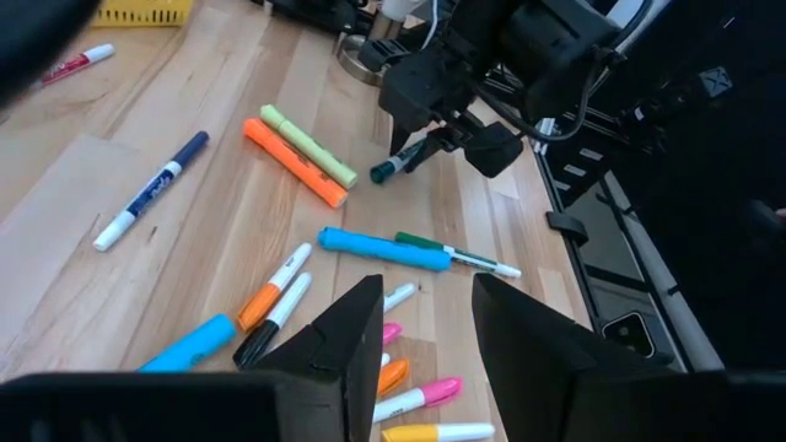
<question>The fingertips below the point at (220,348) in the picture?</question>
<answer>no</answer>
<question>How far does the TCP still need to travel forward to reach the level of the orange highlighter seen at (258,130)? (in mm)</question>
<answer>roughly 285mm</answer>
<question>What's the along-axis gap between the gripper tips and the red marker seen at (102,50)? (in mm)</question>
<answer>roughly 300mm</answer>
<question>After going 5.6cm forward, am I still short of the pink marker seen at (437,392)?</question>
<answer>yes</answer>
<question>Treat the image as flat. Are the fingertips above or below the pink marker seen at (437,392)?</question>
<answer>above</answer>
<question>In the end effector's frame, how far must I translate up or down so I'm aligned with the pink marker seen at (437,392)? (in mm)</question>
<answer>down by 157mm</answer>
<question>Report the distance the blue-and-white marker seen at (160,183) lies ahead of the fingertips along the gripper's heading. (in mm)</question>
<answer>roughly 201mm</answer>
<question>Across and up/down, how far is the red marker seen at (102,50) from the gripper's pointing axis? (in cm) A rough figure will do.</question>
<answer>left by 28cm / up by 8cm</answer>
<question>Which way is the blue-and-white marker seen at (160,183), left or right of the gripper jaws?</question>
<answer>left</answer>
